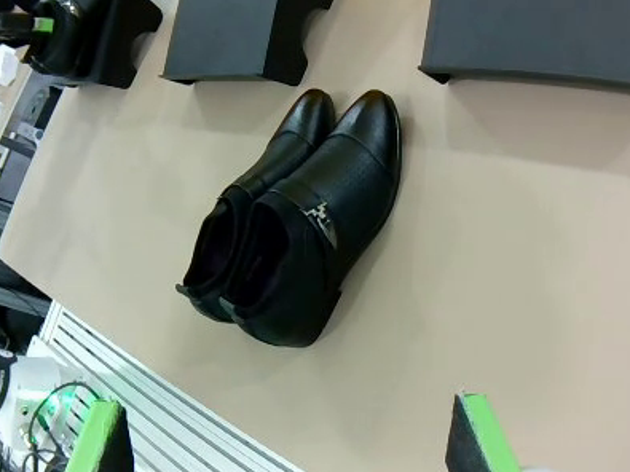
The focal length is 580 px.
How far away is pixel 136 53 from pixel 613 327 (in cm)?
90.2

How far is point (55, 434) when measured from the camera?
0.975 m

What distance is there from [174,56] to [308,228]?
41.0cm

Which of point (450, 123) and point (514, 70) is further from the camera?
point (450, 123)

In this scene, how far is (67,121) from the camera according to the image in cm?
107.8

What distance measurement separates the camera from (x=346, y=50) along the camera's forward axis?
66.9 cm

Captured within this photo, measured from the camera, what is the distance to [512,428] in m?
0.420

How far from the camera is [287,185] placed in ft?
1.712

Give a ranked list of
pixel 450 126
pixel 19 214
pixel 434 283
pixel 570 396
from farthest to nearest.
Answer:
pixel 19 214 > pixel 450 126 > pixel 434 283 > pixel 570 396

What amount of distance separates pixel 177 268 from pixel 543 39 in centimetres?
50.2

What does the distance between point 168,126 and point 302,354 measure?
44.8cm

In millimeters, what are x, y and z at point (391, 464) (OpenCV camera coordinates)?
(68, 195, 467)

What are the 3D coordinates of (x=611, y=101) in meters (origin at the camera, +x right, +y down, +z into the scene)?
(0.262, -0.119, 0.455)

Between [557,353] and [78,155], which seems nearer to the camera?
[557,353]

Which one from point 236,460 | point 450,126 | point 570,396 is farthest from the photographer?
point 236,460

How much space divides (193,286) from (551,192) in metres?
0.344

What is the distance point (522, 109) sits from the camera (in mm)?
508

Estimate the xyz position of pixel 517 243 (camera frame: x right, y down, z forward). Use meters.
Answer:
(0.172, 0.005, 0.471)

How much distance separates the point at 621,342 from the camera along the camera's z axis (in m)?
0.393

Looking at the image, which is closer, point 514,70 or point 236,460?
point 514,70

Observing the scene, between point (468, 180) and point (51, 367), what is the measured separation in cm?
89.4

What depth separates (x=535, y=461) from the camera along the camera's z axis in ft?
1.311

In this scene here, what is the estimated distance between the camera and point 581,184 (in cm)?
45.3
